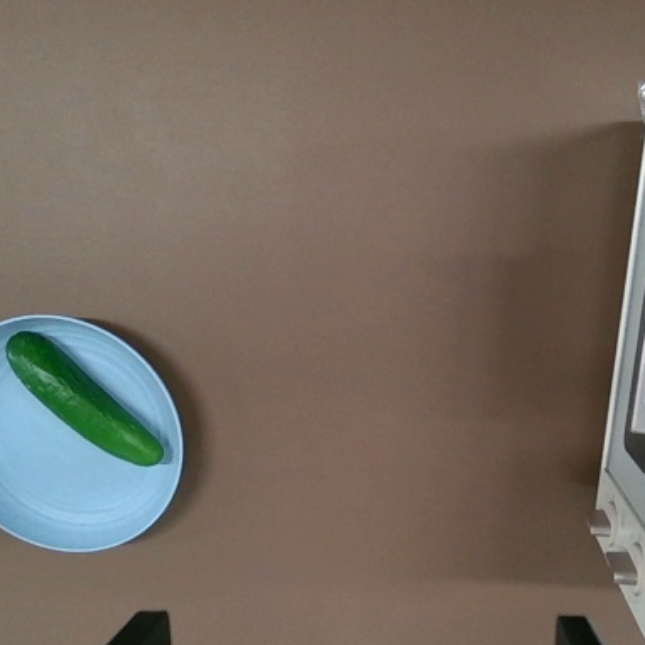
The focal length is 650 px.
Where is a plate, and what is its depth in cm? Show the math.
Location: (34, 476)
Edge pixels: (60, 316), (60, 549)
Apparent span = 549 - 316 = 233 px
Physical span: about 22.3 cm
Distance = focal length * physical span / apparent span = 650 * 22.3 / 233 = 62.2 cm
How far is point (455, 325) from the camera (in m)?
0.578
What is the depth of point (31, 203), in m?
0.556
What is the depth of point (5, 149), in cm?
54.5
